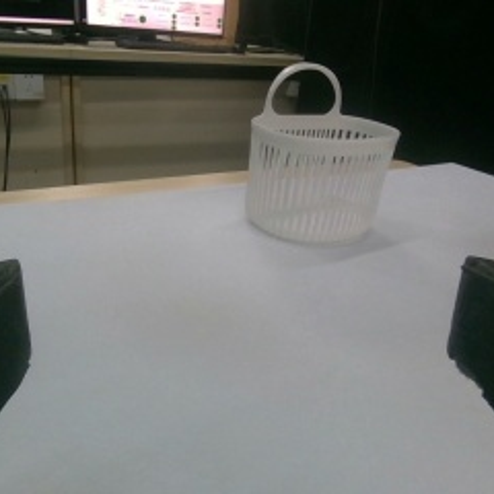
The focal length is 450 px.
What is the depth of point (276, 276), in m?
0.340
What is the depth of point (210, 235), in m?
0.394
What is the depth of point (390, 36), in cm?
133.1
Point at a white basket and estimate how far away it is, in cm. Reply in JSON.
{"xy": [322, 155], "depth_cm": 34.9}
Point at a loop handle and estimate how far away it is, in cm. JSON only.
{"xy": [303, 66], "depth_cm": 40.3}
